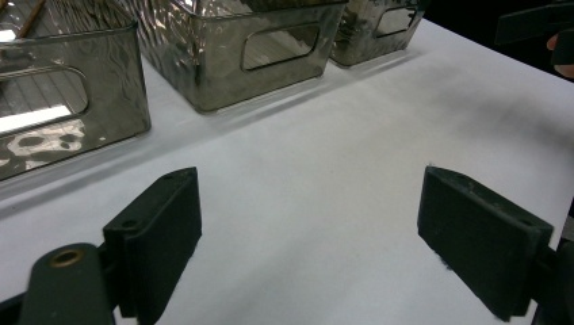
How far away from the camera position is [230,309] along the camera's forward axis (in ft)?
0.463

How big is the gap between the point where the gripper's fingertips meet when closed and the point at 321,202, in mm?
87

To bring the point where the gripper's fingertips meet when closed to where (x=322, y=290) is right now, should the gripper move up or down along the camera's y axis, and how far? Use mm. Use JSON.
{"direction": "down", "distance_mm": 61}

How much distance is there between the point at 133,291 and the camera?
65 millimetres

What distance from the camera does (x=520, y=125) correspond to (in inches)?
12.80

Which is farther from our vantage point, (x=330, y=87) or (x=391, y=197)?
(x=330, y=87)

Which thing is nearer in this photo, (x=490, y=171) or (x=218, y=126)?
(x=218, y=126)

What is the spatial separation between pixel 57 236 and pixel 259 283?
0.106 m

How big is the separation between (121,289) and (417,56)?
44.8cm

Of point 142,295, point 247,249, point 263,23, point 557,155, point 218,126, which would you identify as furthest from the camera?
point 557,155

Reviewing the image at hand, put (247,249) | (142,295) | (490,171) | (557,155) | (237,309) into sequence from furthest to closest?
(557,155) → (490,171) → (247,249) → (237,309) → (142,295)

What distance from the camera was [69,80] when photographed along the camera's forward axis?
0.216 m

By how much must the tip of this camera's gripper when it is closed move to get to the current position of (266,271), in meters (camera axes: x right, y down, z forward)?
(-0.021, 0.051, 0.044)

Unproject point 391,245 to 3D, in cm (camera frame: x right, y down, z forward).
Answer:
(6.6, 5.2, 18.4)

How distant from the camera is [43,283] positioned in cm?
5.2

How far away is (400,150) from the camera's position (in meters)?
0.253

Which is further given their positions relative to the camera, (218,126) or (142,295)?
(218,126)

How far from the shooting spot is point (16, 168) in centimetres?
16.1

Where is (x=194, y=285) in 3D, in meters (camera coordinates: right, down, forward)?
(-0.046, 0.061, 0.146)

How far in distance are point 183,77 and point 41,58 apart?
99mm

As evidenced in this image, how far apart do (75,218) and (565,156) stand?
0.423 m

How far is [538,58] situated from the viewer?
1.595 feet

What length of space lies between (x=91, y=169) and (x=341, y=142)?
0.592 feet

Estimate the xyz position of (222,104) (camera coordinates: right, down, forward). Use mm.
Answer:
(-52, -47, 238)

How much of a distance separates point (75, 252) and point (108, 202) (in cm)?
12.2

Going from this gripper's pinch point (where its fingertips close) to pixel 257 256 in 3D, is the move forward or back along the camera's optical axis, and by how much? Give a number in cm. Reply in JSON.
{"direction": "forward", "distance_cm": 4.9}

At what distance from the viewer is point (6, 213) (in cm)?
15.3
